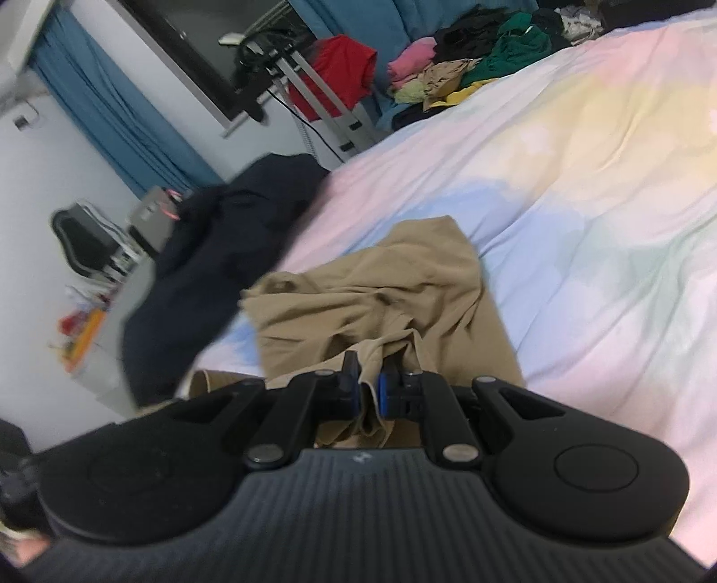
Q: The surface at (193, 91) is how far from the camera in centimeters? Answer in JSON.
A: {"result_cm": 148.6}
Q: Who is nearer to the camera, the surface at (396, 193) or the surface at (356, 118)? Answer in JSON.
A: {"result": "surface at (396, 193)"}
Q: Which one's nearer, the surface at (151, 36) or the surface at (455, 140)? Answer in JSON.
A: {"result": "surface at (455, 140)"}
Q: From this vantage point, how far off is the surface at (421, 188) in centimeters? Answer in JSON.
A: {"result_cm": 43.9}
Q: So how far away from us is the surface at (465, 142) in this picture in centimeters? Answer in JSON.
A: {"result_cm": 44.5}
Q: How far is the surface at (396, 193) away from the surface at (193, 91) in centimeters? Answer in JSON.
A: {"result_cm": 169.8}
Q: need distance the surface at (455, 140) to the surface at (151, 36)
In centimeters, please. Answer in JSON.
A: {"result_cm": 195.4}
